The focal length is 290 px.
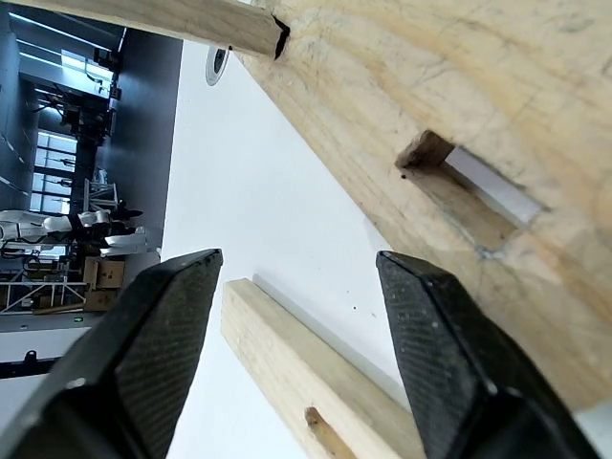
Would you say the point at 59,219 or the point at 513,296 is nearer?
the point at 513,296

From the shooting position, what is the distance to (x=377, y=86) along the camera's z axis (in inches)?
3.72

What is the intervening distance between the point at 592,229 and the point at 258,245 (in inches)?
6.58

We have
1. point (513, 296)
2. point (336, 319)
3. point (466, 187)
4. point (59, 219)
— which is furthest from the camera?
point (59, 219)

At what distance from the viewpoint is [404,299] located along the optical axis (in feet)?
0.264

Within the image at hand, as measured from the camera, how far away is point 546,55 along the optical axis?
0.060 meters

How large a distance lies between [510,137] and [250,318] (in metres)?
0.133

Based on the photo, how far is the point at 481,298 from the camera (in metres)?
0.067

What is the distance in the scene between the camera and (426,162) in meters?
0.092

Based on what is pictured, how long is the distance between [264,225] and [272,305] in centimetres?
5.9

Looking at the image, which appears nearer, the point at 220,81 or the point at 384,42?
the point at 384,42

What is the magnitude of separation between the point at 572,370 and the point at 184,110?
399 millimetres

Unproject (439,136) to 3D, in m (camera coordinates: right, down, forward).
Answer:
(0.036, -0.029, 0.078)

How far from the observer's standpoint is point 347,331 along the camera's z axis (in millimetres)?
131

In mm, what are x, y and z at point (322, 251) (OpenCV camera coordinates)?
(8, 3, 148)

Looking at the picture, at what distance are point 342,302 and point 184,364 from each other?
0.253ft

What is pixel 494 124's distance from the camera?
67 mm

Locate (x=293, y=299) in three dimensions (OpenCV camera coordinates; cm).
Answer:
(-0.7, 3.1, 16.3)

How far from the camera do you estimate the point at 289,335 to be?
135 millimetres

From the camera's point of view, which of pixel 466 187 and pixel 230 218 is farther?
pixel 230 218

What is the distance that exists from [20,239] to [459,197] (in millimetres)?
1595

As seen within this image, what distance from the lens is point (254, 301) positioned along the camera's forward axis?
161mm

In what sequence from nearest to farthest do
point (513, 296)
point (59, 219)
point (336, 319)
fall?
point (513, 296)
point (336, 319)
point (59, 219)
